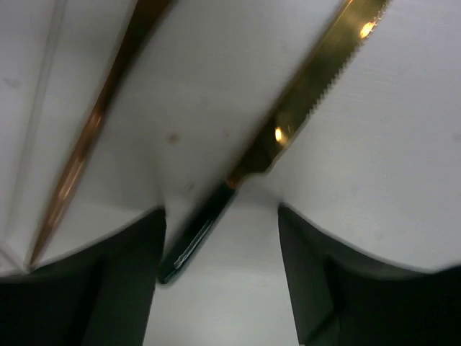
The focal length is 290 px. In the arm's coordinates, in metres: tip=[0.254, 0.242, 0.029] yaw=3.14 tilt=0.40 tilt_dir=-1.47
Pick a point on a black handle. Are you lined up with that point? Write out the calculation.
Black handle: pixel (195, 233)
Spot straight below the gripper: (222, 209)
Offset right in the picture ≈ -0.016 m
Offset up in the picture ≈ -0.017 m
Picture right, in the arm's axes = (cos(yaw), sin(yaw)) = (cos(3.14), sin(3.14)) = (-1.000, 0.002)
Picture up, in the arm's axes = (-sin(yaw), cos(yaw)) = (-0.002, -1.000)
Move = offset right × picture right + offset up × picture up = -0.016 × (-1.000, 0.002) + (-0.017) × (-0.002, -1.000) = (0.016, 0.017) m
Goal = tip + move = (0.254, 0.242) + (0.016, 0.017) = (0.270, 0.259) m
Length of the move = √(0.016² + 0.017²) = 0.023 m
Lined up (within 0.02 m)? 0.023 ≥ 0.02, so no
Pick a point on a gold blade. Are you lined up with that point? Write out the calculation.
Gold blade: pixel (317, 86)
Spot straight below the gripper: (222, 209)
Offset right in the picture ≈ 0.042 m
Offset up in the picture ≈ 0.064 m
Picture right, in the arm's axes = (cos(yaw), sin(yaw)) = (cos(3.14), sin(3.14)) = (-1.000, 0.002)
Picture up, in the arm's axes = (-sin(yaw), cos(yaw)) = (-0.002, -1.000)
Move = offset right × picture right + offset up × picture up = 0.042 × (-1.000, 0.002) + 0.064 × (-0.002, -1.000) = (-0.042, -0.064) m
Goal = tip + move = (0.254, 0.242) + (-0.042, -0.064) = (0.212, 0.178) m
Length of the move = √((-0.042)² + (-0.064)²) = 0.077 m
Lined up (within 0.02 m)? 0.077 ≥ 0.02, so no
